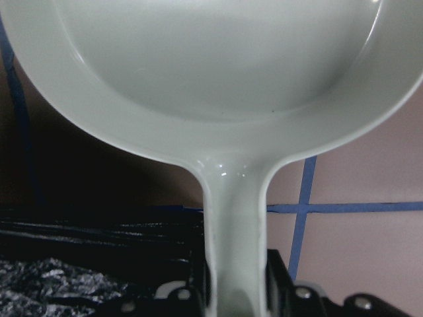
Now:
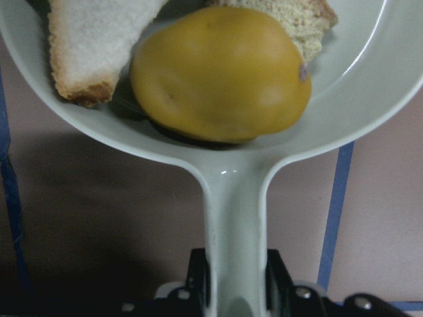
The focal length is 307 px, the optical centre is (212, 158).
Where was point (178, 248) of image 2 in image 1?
hidden
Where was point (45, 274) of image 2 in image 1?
[55, 182]
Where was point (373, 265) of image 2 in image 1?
[351, 168]
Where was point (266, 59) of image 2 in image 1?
out of view
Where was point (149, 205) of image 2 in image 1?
hidden
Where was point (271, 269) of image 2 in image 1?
on the gripper
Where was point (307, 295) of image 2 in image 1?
on the gripper
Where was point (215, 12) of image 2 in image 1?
out of view
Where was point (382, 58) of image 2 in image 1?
out of view
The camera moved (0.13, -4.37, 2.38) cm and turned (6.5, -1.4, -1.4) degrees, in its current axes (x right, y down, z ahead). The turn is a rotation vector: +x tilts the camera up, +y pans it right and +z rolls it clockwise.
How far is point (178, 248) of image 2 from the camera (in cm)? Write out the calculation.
Match in image 1: hidden, so can't triangulate
Estimated depth: about 23.8 cm
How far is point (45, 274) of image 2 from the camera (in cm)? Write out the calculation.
Match in image 1: (55, 182)
Lens distortion: small
Corrected for the turn = (55, 182) rotated by (-6.5, 1.4, 1.4) degrees = (61, 213)
Parallax in y = 213 - 274 = -61 px
Pixels from centre = 213 - 158 = 55 px
Depth = (focal length * move down - pixels from centre * move ahead) / parallax = (307 * (-4.37) - 55 * 2.38) / (-61) = (-1341.59 - 130.9) / (-61) = -1472.49 / (-61) = 24.1 cm
